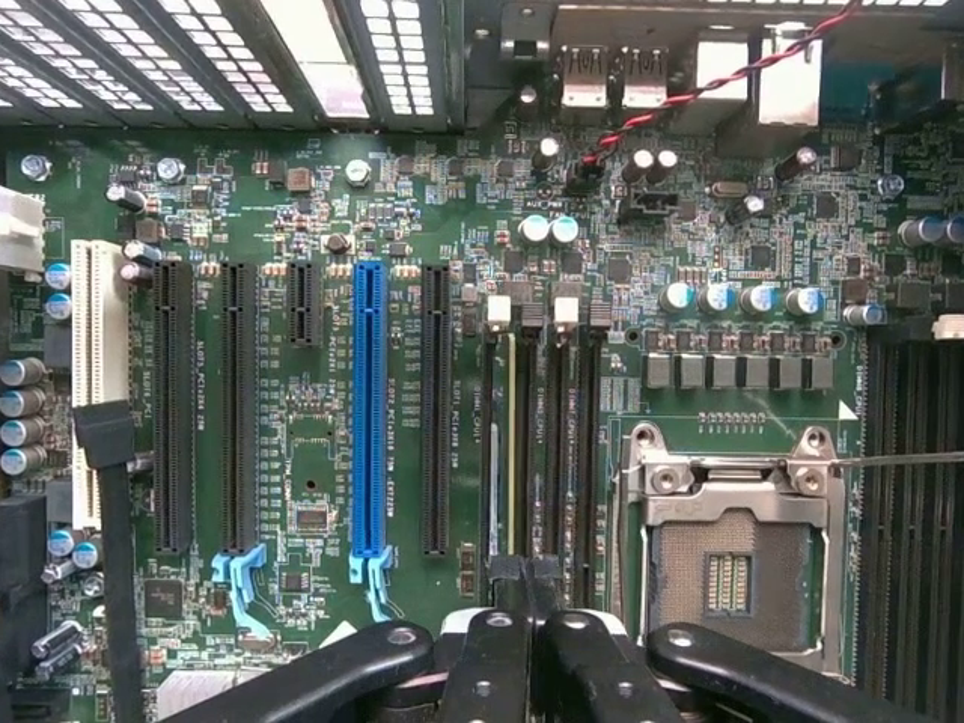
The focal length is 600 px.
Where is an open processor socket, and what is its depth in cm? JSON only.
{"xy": [731, 559], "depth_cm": 19.1}
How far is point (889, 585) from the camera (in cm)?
19.3
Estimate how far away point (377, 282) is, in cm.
17.9
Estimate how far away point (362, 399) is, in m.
0.18
